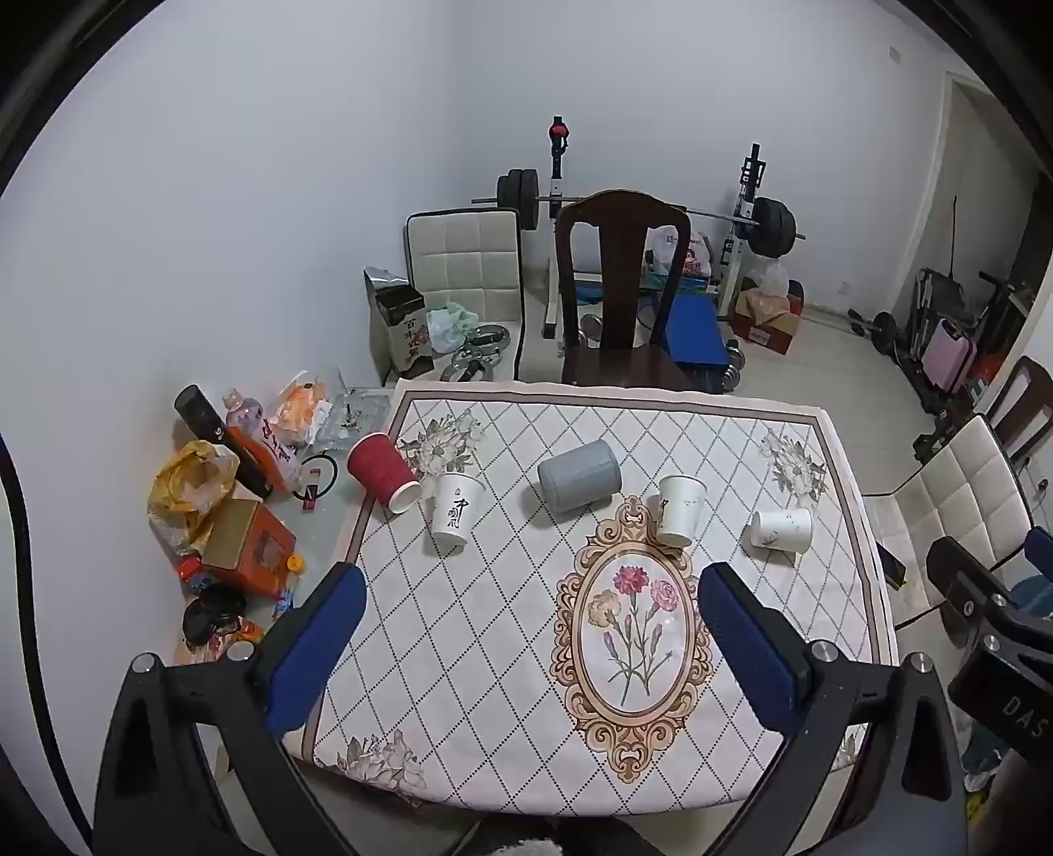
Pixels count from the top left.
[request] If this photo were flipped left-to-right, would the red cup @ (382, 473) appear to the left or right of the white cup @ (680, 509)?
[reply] Right
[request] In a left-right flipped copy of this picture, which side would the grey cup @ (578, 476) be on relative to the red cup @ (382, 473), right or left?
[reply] Left
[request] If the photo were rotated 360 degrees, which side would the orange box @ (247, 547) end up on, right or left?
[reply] Left
